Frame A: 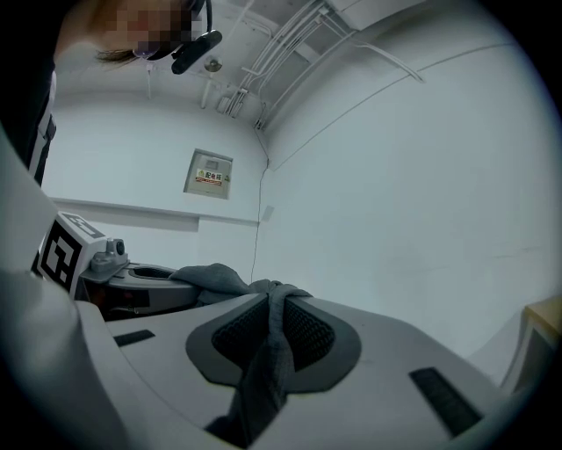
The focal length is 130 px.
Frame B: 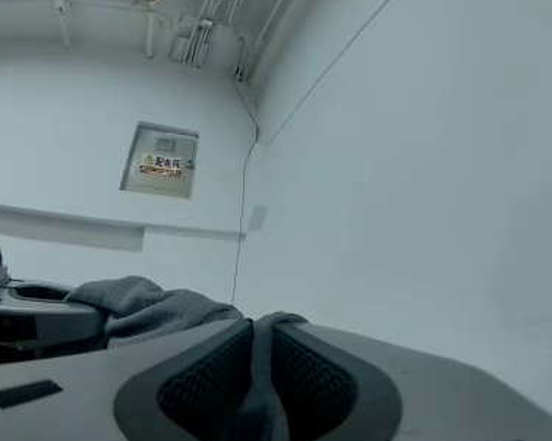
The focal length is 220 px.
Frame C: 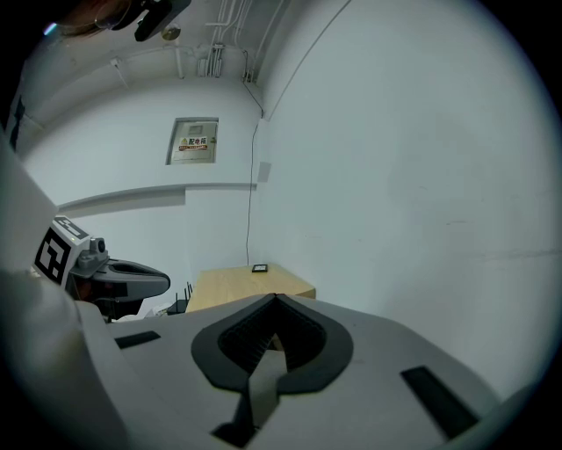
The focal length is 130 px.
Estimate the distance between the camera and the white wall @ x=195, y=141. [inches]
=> 41.1 inches
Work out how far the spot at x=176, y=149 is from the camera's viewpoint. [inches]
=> 38.6 inches
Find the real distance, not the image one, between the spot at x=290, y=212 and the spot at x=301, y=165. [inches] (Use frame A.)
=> 18.5 inches
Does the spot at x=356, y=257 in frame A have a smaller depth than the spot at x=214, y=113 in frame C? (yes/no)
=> Yes
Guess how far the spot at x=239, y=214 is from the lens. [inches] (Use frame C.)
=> 47.4 inches
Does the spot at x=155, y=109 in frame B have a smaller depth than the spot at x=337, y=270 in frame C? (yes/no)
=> No
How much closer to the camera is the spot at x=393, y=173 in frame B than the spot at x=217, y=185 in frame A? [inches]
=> 26.5 inches
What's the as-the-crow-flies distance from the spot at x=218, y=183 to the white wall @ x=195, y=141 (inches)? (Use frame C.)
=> 20.5 inches
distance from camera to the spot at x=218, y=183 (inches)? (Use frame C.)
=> 43.6 inches
